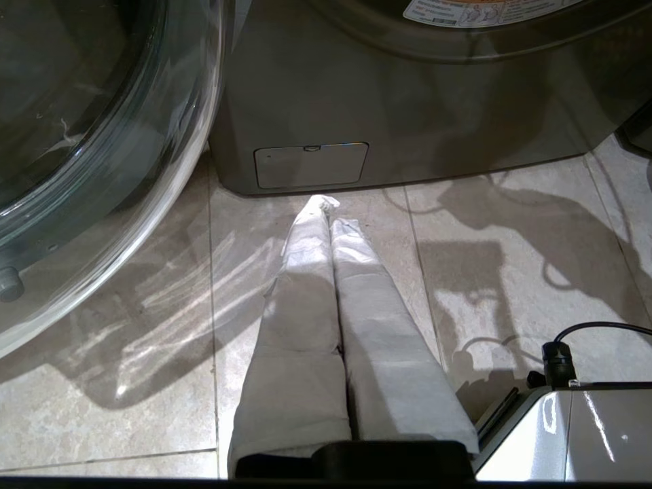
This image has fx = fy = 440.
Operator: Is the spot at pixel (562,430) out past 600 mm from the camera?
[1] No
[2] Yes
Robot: 1
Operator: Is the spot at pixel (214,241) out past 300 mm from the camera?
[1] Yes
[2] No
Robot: 1
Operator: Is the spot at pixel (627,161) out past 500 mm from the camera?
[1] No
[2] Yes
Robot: 2
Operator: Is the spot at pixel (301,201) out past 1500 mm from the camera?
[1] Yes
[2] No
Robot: 2
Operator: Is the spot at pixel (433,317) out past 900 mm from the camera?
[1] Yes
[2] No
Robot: 2
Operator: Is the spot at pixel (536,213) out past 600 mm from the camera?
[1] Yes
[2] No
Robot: 1
